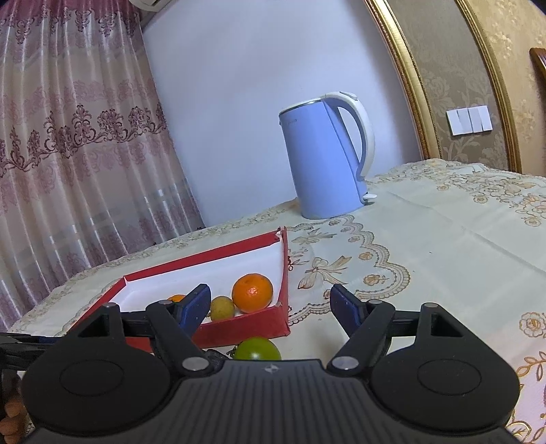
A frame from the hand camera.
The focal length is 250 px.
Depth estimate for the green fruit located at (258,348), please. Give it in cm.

16.7

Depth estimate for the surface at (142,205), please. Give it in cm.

121.3

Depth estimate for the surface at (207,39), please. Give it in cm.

103.1

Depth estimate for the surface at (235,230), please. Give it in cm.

61.0

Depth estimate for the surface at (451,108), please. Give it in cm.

63.8

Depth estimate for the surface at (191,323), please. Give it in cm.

10.1

